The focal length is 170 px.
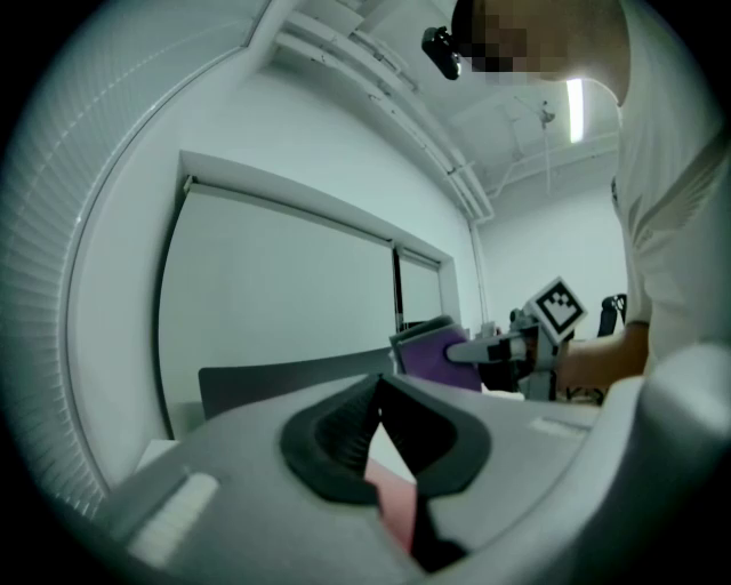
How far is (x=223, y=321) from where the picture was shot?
0.591 m

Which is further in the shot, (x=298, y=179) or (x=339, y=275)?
(x=339, y=275)

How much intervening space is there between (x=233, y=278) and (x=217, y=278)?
2.77 inches

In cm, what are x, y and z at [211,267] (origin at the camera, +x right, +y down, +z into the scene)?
(-68.7, -9.4, 58.7)

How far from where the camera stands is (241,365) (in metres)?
0.606

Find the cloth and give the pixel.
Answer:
(431, 358)

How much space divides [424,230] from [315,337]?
1.326 meters

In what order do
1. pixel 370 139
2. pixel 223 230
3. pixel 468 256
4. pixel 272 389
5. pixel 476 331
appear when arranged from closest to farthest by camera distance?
pixel 272 389 < pixel 223 230 < pixel 370 139 < pixel 476 331 < pixel 468 256

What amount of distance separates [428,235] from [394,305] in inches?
30.99

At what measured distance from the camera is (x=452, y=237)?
2.087 metres

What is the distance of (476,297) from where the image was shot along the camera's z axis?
7.970 feet

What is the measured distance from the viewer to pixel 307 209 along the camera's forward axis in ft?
3.124

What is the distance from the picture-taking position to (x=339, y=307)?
3.279 feet

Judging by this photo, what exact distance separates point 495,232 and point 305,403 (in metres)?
3.700

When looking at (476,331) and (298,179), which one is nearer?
(298,179)

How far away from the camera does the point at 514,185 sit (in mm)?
2384

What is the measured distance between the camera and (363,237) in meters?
1.232

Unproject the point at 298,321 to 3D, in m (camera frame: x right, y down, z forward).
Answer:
(-0.364, 0.161, 0.824)
